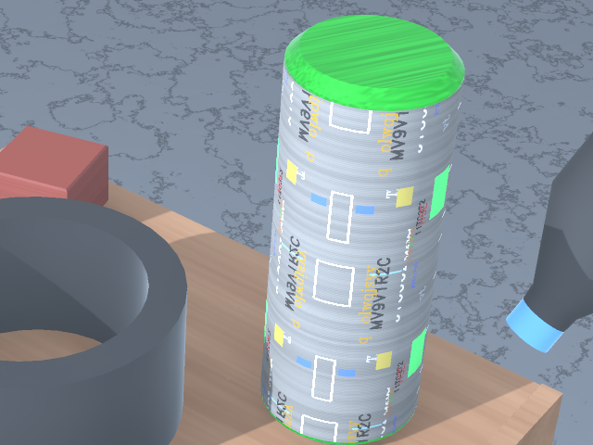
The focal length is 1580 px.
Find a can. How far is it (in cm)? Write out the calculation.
Position in the image: (357, 224)
Edge pixels: (273, 223), (440, 236)
Apparent size = sqrt((440 - 273)**2 + (236 - 223)**2) = 168 px
Actual size ~ 5.1 cm
Distance = focal length * actual size / apparent size = 1580 * 5.1 / 168 = 48.0 cm
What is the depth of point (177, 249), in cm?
60.2
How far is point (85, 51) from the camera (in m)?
3.10
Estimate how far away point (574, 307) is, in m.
0.88
